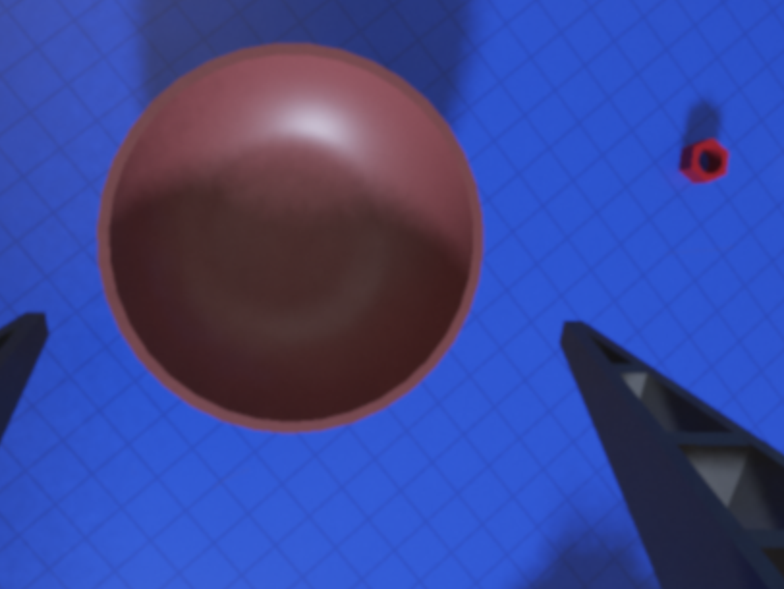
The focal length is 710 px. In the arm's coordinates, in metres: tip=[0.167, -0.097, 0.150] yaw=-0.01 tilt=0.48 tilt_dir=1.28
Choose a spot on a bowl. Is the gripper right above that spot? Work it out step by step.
Bowl: at (290, 238)
Where the gripper would land: (270, 295)
Gap right in the image ≈ 0.006 m
Gap up in the image ≈ 0.017 m
Image right, in the arm's axes = (cos(yaw), sin(yaw)) = (cos(-0.01), sin(-0.01)) = (1.000, -0.010)
Image up, in the arm's axes = (-sin(yaw), cos(yaw)) = (0.010, 1.000)
Move = gap right · image right + gap up · image up = 0.006 · (1.000, -0.010) + 0.017 · (0.010, 1.000) = (0.006, 0.017) m
Goal = tip + move = (0.167, -0.097) + (0.006, 0.017) = (0.173, -0.080) m
Distance to move = √(0.006² + 0.017²) = 0.018 m
Lined up (within 0.02 m)? 0.018 < 0.02, so yes
